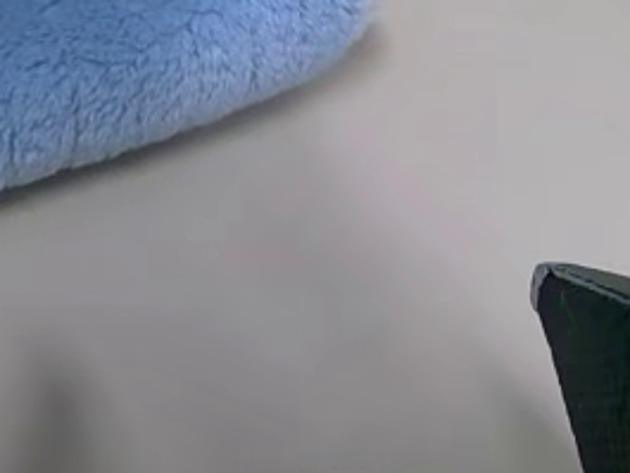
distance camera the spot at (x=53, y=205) 5.9 inches
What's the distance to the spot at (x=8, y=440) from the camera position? 4.9 inches
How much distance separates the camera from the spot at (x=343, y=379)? 5.7 inches
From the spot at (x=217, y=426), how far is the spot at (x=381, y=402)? 1.0 inches
